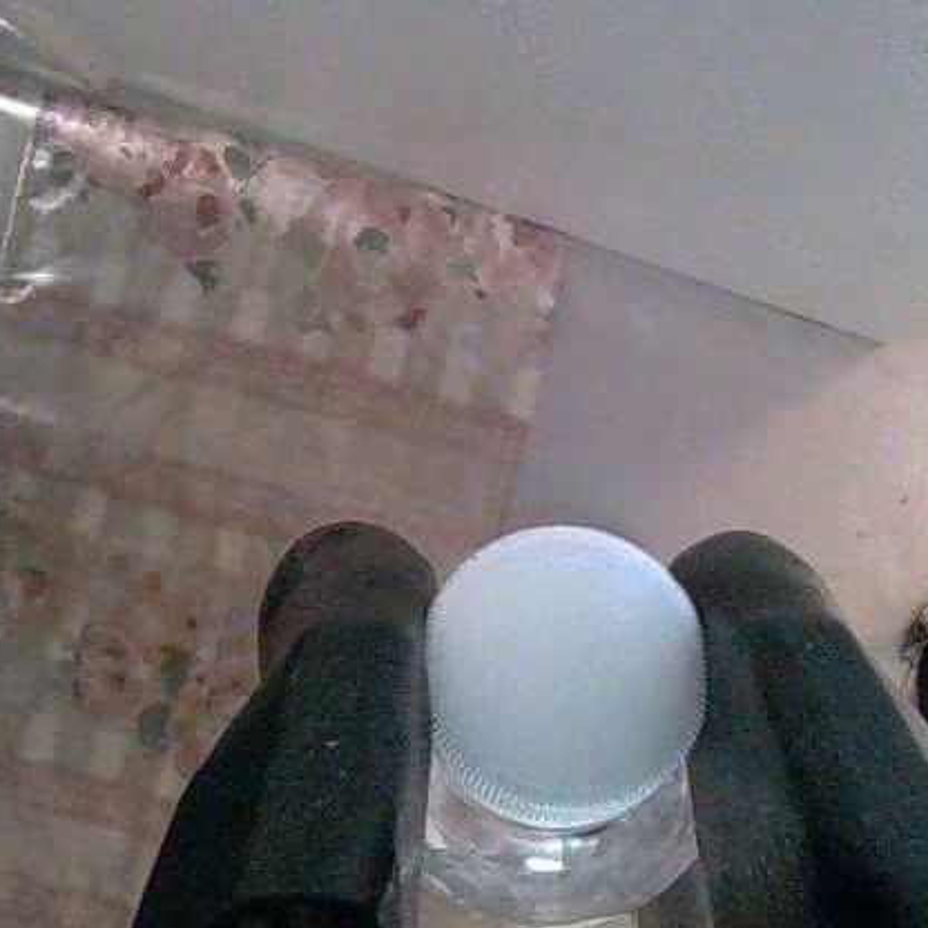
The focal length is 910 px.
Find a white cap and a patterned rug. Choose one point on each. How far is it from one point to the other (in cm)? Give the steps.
White cap: at (563, 634), depth ≈ 8.5 cm
Patterned rug: at (250, 344), depth ≈ 64.2 cm
Difference in the image plane ≈ 22.6 cm
Depth difference = 64.2 - 8.5 = 55.7 cm
Total distance = √(difference in the image plane² + depth difference²) = √(22.6² + 55.7²) = 60.1 cm
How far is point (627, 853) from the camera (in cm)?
10.3
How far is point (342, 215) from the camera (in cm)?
62.9
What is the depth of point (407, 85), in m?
0.439
